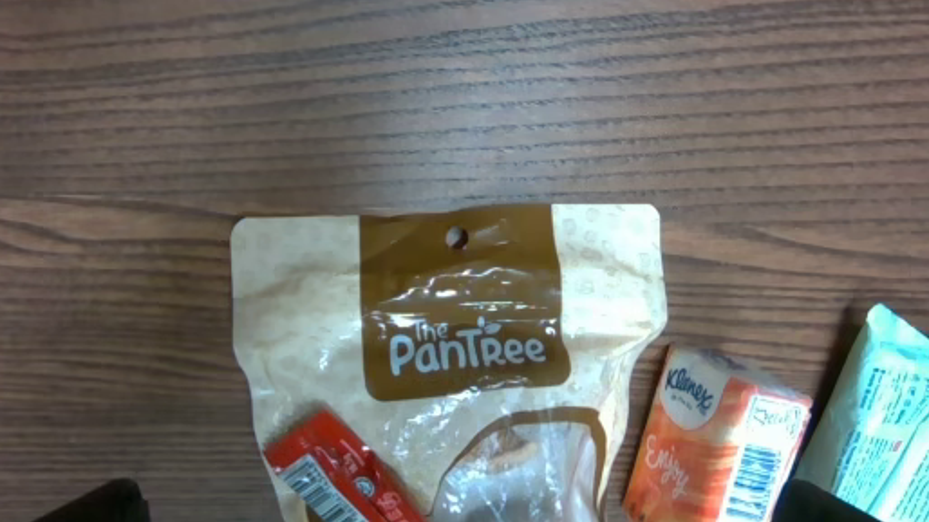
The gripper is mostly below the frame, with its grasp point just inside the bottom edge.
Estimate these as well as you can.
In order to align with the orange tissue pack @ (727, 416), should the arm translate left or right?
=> right
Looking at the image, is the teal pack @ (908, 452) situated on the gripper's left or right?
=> right
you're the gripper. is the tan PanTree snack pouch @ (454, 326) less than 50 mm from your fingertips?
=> no
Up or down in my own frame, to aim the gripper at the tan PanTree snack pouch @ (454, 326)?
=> down
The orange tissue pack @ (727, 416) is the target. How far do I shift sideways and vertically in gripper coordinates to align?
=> right 0.091 m / down 0.044 m
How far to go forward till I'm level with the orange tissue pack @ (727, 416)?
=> around 0.085 m
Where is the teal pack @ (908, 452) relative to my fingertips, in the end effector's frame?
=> right 0.183 m / down 0.082 m / forward 0.112 m
